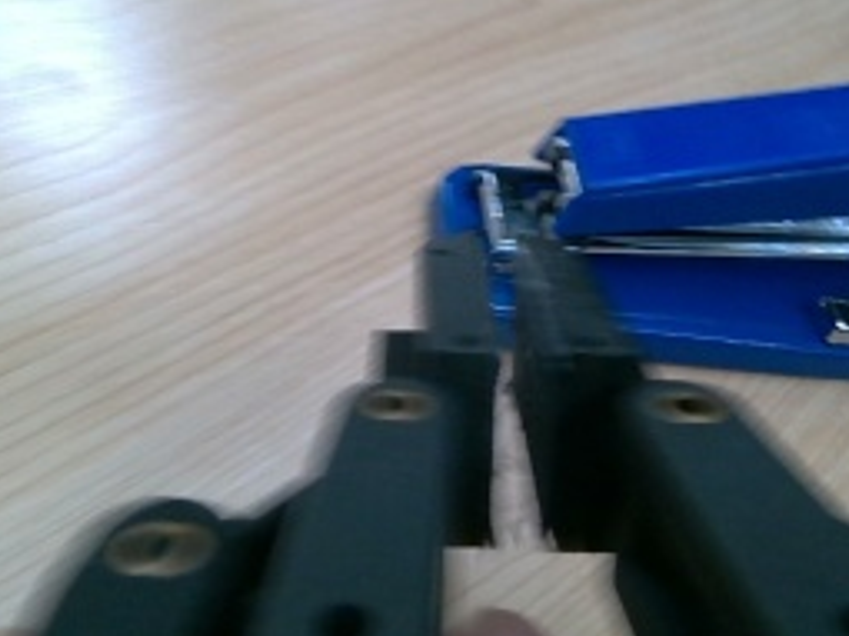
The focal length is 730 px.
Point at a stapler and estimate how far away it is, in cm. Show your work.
Pixel: (764, 214)
Edge pixels: (763, 370), (776, 94)
Apparent size = sqrt((776 - 763)^2 + (370 - 94)^2) = 276 px
True size: about 6.0 cm
Distance = focal length * true size / apparent size = 730 * 6.0 / 276 = 15.9 cm
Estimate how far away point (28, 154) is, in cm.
17.2
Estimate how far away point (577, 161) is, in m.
0.150
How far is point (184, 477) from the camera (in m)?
0.128
